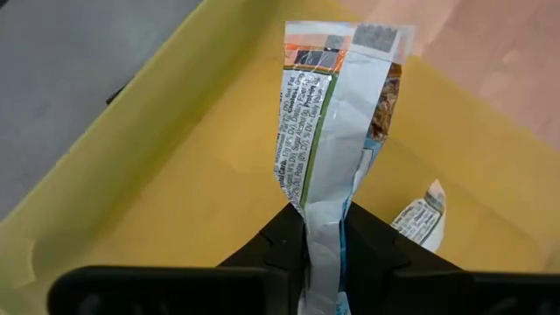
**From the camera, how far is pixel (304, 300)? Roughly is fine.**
0.09 meters

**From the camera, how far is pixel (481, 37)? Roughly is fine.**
0.20 meters

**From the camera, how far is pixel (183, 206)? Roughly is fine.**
0.18 meters

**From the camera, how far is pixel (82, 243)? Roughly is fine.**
0.17 meters

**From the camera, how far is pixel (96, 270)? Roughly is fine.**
0.04 meters

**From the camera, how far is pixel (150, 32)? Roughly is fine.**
0.20 meters

